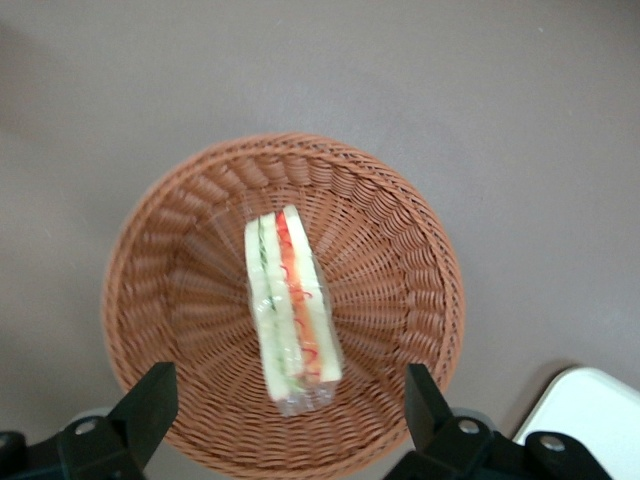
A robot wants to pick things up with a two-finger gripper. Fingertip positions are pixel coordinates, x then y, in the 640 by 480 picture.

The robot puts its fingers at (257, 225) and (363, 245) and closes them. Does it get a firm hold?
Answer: No

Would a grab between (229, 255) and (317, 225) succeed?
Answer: No

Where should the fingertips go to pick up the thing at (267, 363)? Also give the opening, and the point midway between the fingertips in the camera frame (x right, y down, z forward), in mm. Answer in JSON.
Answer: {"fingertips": [[237, 336], [359, 349]], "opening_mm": 85, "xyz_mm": [-17, 68, 269]}

